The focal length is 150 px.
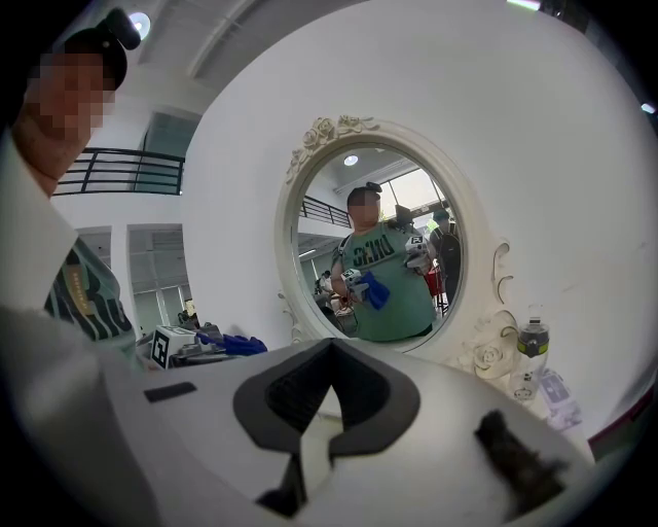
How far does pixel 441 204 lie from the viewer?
0.281 meters

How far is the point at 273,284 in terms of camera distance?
0.510 metres

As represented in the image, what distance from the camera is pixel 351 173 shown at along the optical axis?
38.8 centimetres

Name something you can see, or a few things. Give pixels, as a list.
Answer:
- mirror [375,247]

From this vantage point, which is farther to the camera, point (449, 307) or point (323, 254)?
point (323, 254)

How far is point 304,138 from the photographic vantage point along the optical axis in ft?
1.162

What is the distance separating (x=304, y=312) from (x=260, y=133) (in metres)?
0.701

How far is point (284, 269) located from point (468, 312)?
0.480m

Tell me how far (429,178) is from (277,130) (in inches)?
20.45

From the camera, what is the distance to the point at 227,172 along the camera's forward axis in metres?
0.624

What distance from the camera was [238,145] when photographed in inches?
22.50

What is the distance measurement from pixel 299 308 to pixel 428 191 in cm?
46.2

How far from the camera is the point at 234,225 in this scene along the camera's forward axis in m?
0.607

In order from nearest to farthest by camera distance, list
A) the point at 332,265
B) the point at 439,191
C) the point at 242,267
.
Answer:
the point at 439,191
the point at 332,265
the point at 242,267

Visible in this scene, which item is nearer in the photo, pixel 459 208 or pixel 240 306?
pixel 459 208

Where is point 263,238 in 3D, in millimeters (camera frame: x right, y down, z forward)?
(-234, -90, 510)

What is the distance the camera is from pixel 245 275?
60.0 centimetres

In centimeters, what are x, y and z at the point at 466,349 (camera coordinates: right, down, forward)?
(28.3, 17.9, 24.0)
